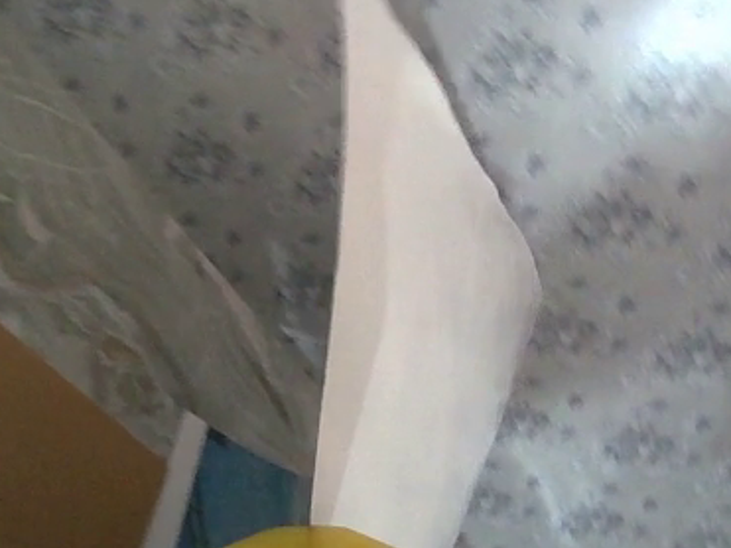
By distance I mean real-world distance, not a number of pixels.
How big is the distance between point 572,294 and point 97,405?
30.4cm

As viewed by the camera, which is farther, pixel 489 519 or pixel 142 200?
pixel 489 519

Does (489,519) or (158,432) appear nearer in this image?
(158,432)

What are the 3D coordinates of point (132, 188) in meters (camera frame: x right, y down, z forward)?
(-0.147, -0.054, 0.478)

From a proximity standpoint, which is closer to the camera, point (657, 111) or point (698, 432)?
point (657, 111)

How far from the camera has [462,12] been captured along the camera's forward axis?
1.405 feet

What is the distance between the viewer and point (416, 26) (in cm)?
43.4

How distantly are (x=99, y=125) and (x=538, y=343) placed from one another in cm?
32.5

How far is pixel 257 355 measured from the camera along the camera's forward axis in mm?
513

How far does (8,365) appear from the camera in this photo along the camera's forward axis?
0.341 metres

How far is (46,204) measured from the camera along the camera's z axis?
1.343 feet

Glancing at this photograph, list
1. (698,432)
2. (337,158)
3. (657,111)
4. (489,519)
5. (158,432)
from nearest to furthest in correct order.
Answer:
(158,432), (657,111), (337,158), (698,432), (489,519)

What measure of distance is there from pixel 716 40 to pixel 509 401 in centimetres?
26.9

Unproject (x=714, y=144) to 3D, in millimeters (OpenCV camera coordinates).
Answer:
(194, -72, 451)

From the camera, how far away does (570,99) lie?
446 mm

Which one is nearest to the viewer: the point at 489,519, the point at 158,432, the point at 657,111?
the point at 158,432

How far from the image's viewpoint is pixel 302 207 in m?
0.503

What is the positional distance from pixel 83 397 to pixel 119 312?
6.3 cm

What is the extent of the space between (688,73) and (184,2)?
0.283 meters

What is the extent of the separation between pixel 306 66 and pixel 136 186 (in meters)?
0.132

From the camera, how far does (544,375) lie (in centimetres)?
54.8

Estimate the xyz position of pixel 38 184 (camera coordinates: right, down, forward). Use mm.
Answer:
(-179, -49, 410)

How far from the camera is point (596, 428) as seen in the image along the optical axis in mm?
568
